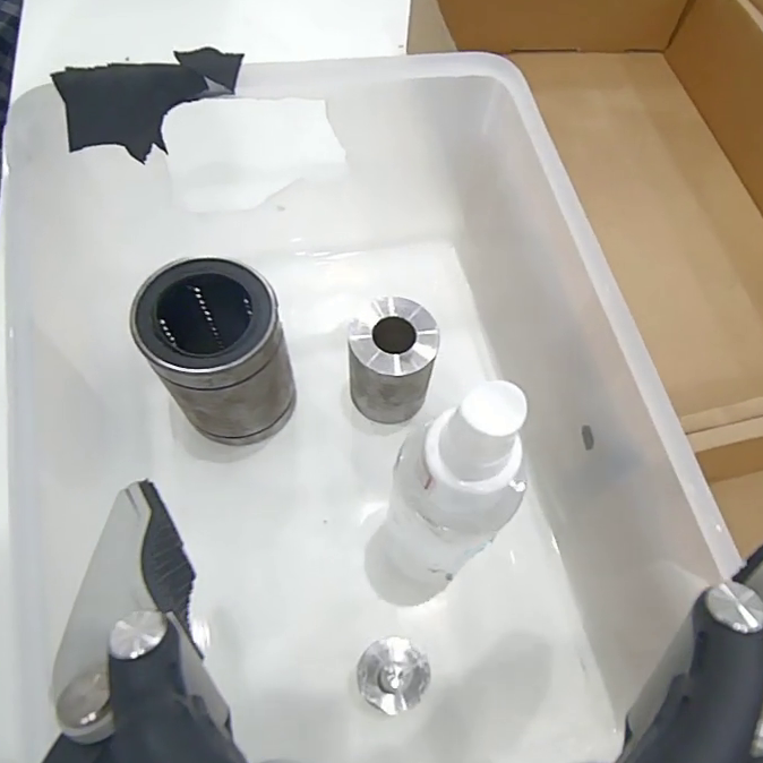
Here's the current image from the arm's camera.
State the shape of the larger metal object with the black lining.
It is a hollow cylinder.
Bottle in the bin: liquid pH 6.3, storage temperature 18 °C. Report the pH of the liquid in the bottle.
The liquid in the bottle has a pH of 6.3.
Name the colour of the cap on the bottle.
The cap is white.
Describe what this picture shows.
A translucent plastic bin holds two hollow metal cylinders, a clear bottle with a white cap and a small round metal part, with gripper fingers at the bottom and a cardboard box to the right.
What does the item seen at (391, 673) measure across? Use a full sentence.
Side to side, the width of the item seen at (391, 673) is about 31 mm.
